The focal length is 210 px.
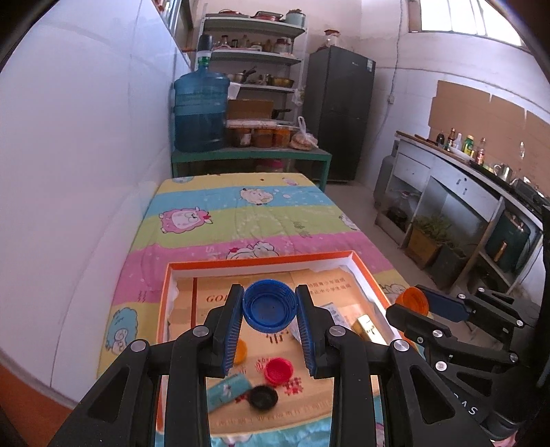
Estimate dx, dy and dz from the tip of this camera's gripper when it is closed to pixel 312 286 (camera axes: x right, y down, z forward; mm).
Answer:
(65, 44, 188)

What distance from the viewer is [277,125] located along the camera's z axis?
3.250 ft

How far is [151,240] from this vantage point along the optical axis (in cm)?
37.2

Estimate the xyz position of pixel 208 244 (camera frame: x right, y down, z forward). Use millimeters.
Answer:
(-115, 16, 382)

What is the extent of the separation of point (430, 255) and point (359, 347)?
140.5 cm

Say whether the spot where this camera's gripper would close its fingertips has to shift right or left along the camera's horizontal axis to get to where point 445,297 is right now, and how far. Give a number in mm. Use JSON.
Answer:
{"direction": "right", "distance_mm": 139}

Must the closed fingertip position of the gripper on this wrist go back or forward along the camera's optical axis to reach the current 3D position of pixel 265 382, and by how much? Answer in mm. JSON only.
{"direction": "forward", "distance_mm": 62}

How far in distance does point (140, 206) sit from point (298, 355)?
46.1cm

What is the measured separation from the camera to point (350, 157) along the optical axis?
82.98 inches

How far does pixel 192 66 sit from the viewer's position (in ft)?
4.459

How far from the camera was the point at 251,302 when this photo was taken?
0.113 metres

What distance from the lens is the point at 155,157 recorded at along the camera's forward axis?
57.7cm

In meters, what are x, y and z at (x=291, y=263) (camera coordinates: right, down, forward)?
(0.032, 0.043, 0.333)

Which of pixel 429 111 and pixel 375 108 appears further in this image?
pixel 375 108

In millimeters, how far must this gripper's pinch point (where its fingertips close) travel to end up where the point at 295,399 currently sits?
152

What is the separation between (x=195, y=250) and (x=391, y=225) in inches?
58.75

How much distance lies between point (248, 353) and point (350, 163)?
7.644 ft

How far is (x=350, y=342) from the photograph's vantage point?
0.217ft

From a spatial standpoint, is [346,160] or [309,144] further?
[346,160]

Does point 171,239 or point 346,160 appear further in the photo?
point 346,160

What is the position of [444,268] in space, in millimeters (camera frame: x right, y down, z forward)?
(1060, 201, 962)

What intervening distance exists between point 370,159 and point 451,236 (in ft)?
4.620

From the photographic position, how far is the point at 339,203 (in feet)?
5.956

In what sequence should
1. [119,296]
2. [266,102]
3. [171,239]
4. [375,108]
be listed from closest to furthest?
[119,296]
[171,239]
[266,102]
[375,108]

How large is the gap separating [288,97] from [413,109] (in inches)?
50.69

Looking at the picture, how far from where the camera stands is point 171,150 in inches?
33.18

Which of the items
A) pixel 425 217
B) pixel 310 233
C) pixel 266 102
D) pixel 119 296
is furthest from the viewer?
pixel 425 217
